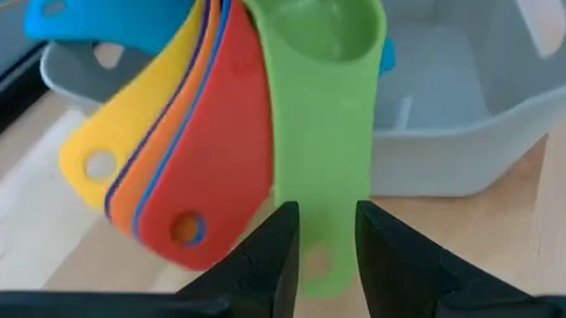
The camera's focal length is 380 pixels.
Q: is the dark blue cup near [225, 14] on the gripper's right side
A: no
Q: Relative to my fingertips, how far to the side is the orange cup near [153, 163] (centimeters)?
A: 5.3 left
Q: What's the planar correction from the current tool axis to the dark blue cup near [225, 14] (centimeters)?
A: 3.2 left, 5.5 up
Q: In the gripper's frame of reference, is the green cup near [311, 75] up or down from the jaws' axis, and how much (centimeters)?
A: 3.6 up
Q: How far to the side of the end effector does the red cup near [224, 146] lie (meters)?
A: 0.031 left
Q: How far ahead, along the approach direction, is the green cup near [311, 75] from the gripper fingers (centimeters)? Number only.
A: 2.9
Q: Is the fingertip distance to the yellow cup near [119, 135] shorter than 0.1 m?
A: yes
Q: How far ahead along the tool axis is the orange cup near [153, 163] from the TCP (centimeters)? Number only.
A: 1.2
